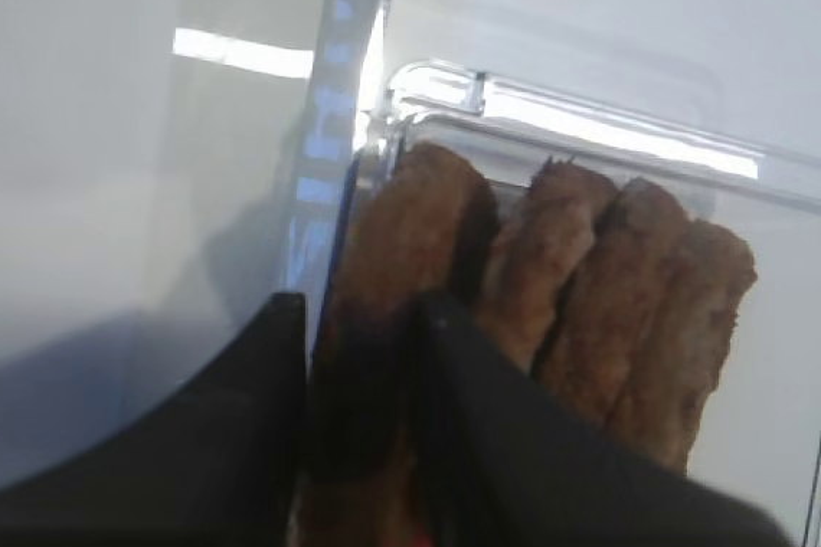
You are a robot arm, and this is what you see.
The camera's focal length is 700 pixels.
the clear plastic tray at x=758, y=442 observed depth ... 23.2 cm.
